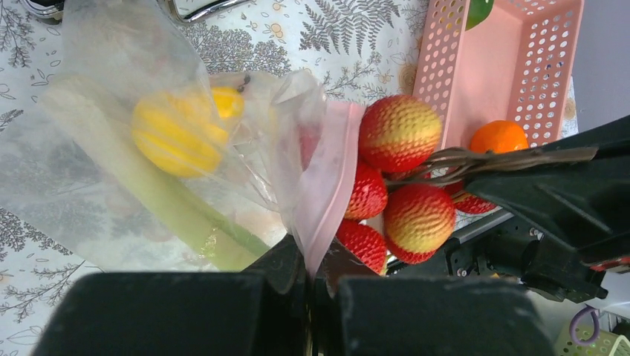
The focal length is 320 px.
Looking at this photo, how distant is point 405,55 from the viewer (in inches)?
17.06

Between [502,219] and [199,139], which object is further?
[502,219]

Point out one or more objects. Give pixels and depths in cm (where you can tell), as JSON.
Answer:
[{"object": "clear zip-top bag", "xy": [97, 67]}, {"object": "pale-green celery stalk", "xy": [148, 189]}, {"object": "pink zipper", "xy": [331, 178]}, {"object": "yellow lemon", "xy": [177, 125], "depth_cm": 28.7}]

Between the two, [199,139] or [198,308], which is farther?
[199,139]

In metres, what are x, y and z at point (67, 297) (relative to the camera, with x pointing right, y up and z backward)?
(-0.026, -0.012, -0.033)

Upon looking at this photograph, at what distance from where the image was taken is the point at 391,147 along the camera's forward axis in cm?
15.0

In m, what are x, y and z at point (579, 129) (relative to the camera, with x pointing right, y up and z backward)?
(0.535, 0.106, -0.641)

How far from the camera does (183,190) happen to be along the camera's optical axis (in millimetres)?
306

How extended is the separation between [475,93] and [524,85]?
0.086 m

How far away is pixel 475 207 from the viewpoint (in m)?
0.194

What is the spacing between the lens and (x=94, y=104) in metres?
0.285

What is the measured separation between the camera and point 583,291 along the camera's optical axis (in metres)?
0.373

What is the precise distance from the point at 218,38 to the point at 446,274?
444 millimetres

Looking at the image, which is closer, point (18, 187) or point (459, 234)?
point (18, 187)

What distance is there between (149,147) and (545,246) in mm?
482

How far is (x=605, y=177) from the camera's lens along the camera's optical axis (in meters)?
0.150

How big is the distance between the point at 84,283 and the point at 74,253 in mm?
338

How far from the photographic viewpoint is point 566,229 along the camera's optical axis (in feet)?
0.603
